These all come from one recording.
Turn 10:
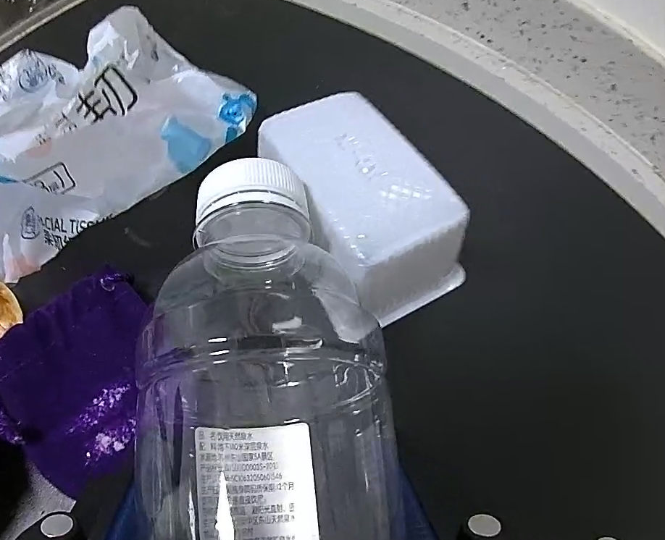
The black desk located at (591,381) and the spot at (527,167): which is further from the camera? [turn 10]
spot at (527,167)
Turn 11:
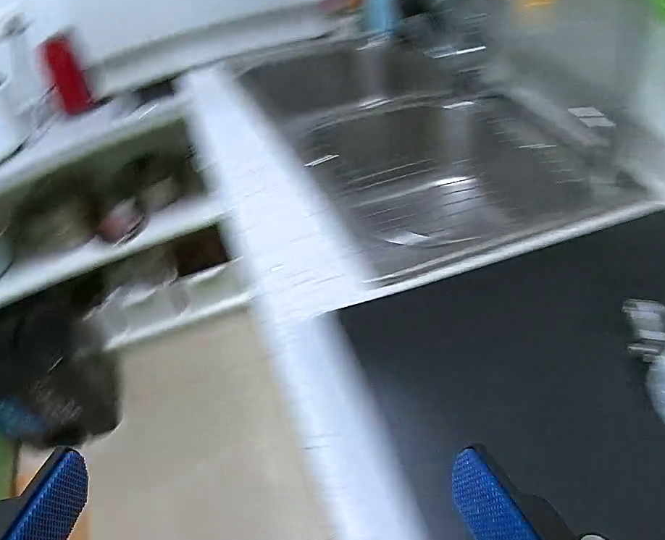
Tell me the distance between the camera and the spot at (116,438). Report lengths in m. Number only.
1.103
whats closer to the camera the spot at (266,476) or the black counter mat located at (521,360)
black counter mat located at (521,360)
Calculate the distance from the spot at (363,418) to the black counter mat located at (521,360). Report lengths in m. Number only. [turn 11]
0.121
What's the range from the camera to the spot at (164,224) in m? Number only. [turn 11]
1.168
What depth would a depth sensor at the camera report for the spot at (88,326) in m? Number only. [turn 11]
1.162
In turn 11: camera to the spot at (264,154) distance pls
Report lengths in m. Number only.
0.538
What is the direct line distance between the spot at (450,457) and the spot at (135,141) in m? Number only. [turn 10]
0.135
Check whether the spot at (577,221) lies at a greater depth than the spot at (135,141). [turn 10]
Yes
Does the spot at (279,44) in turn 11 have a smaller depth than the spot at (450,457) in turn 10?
No
